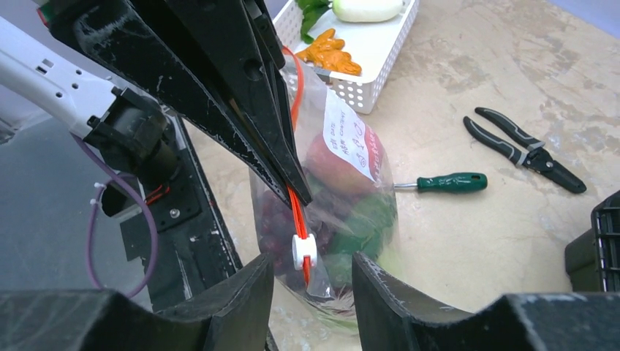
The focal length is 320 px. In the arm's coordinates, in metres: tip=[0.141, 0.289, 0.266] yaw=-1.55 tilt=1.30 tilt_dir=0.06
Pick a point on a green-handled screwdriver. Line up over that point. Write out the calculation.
Green-handled screwdriver: pixel (457, 183)
Spot straight below the gripper: (312, 262)
Offset right in the picture ≈ 0.158 m
Offset up in the picture ≈ 0.164 m
Picture right, in the arm's axes = (cos(yaw), sin(yaw)) = (cos(-1.55), sin(-1.55)) = (0.021, -1.000)
Picture up, in the arm's axes = (-sin(yaw), cos(yaw)) = (1.000, 0.021)
Move = offset right × picture right + offset up × picture up = 0.158 × (0.021, -1.000) + 0.164 × (1.000, 0.021) = (0.167, -0.155) m
New position = tip + move = (0.141, 0.289) + (0.167, -0.155) = (0.308, 0.134) m
Length of the move = √(0.167² + (-0.155)²) = 0.228 m
Lined up before the move (within 0.02 m)? 0.228 ≥ 0.02, so no
